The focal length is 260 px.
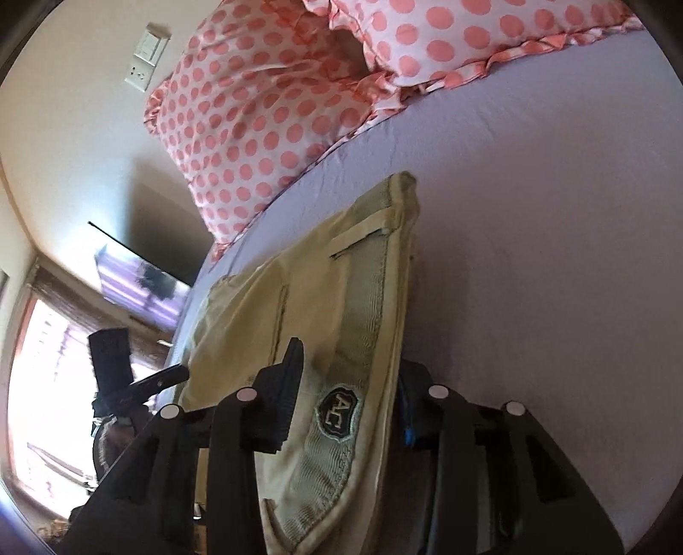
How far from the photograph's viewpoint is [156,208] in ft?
2.598

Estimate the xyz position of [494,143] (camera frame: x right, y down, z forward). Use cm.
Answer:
(10.1, -8.9, 13.5)

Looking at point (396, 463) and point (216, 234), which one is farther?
point (216, 234)

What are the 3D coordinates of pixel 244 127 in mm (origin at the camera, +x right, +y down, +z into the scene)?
(-162, -249, 365)

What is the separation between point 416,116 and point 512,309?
8.96 inches

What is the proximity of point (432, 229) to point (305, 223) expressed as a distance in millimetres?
163

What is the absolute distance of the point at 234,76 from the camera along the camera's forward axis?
0.320m

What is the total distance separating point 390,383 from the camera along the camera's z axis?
89 mm

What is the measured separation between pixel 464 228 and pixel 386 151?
14.6 centimetres

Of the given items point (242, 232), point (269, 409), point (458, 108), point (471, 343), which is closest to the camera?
point (269, 409)

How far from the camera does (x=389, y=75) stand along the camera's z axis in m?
0.265

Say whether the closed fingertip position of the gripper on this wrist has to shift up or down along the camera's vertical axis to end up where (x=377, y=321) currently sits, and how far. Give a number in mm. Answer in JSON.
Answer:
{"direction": "up", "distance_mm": 19}

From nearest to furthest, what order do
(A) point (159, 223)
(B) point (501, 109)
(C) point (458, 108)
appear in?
(B) point (501, 109) → (C) point (458, 108) → (A) point (159, 223)

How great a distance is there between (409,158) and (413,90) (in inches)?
5.22

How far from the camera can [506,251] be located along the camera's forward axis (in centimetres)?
10.4

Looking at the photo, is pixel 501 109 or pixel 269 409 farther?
pixel 501 109

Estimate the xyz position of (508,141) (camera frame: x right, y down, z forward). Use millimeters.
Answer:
(107, -88, 127)

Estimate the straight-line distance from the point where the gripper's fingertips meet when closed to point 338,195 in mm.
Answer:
176

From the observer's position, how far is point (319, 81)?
0.334 m

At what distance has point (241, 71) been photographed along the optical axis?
314 millimetres

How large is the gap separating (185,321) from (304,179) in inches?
18.06

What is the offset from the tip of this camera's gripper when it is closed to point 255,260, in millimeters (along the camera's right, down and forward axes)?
(-119, -61, 218)

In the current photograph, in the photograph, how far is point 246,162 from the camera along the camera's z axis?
15.24 inches

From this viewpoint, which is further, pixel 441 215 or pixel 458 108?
pixel 458 108

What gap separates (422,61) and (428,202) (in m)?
0.192

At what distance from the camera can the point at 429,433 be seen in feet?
0.212

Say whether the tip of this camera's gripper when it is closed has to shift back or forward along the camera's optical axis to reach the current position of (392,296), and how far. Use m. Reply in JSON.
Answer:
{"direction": "back", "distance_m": 0.023}
